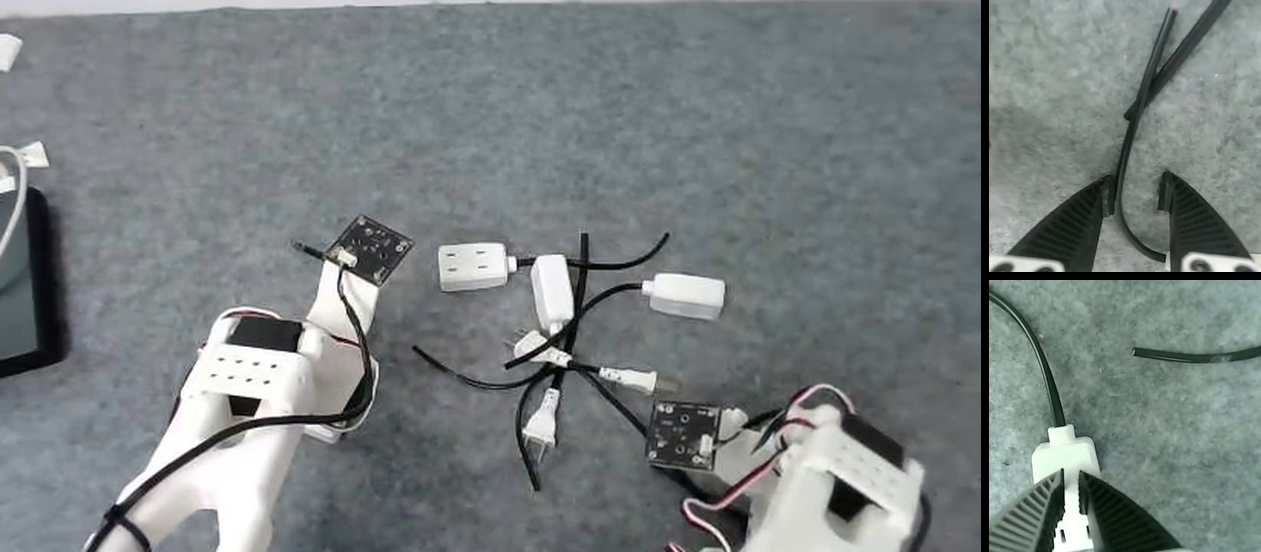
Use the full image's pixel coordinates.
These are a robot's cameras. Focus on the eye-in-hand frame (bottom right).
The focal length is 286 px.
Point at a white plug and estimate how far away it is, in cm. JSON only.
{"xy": [1067, 454], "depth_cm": 12.2}
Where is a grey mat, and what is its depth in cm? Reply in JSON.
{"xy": [1198, 471], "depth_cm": 12.7}
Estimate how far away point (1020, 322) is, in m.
0.112
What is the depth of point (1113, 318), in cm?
11.5
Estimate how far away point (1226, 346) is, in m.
0.116
